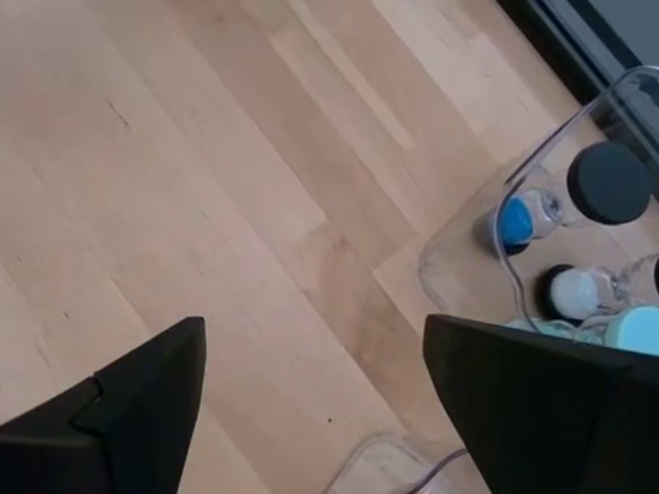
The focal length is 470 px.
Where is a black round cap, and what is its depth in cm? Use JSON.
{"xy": [607, 174], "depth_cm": 25.3}
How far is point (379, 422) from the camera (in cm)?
31.0
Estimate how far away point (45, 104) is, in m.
0.309
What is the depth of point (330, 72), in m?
0.352
